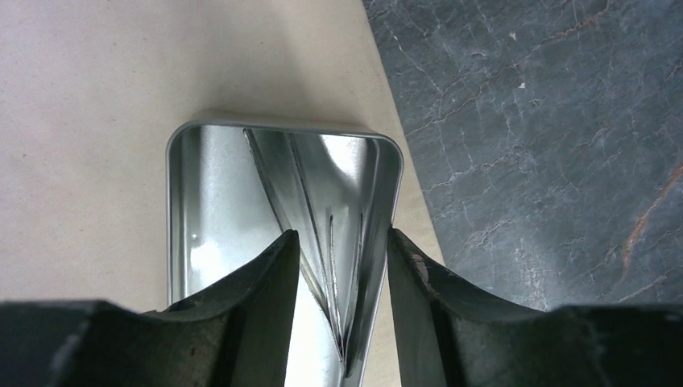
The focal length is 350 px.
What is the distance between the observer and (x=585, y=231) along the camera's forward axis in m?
0.208

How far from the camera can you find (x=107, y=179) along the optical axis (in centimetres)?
14.4

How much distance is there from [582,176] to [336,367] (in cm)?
17.8

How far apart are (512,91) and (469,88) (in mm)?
23

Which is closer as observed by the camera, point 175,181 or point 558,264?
point 175,181

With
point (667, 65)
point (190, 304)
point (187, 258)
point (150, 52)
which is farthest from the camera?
point (667, 65)

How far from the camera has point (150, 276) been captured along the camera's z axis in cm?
16.2

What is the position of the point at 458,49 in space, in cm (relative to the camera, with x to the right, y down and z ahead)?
(5.1, -6.7, 15.9)

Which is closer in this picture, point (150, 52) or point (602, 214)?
point (150, 52)

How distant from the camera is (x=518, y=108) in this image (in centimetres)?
17.4

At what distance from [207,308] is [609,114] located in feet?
0.706

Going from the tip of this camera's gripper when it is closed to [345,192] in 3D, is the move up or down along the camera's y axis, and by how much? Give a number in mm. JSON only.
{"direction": "up", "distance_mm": 20}

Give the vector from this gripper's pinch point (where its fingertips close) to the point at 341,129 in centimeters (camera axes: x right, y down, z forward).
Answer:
(0.0, -4.6, -0.2)

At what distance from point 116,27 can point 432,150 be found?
0.464ft

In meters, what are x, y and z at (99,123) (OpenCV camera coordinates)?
(-0.099, -0.028, 0.137)

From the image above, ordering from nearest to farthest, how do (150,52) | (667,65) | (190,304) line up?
(190,304)
(150,52)
(667,65)

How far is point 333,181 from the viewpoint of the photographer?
16.3 cm

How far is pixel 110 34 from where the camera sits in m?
0.129

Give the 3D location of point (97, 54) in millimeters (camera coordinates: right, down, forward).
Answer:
(-94, -53, 130)

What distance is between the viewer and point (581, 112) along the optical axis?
18.2 centimetres

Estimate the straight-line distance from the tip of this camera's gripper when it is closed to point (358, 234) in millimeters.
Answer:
27

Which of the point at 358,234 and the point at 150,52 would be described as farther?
the point at 358,234

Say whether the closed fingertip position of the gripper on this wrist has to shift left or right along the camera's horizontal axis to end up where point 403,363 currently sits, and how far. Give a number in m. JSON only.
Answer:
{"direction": "right", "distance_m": 0.020}

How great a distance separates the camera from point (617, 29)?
171 millimetres

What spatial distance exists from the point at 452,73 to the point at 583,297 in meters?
0.176

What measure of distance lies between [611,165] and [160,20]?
0.236 m

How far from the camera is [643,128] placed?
0.192 m
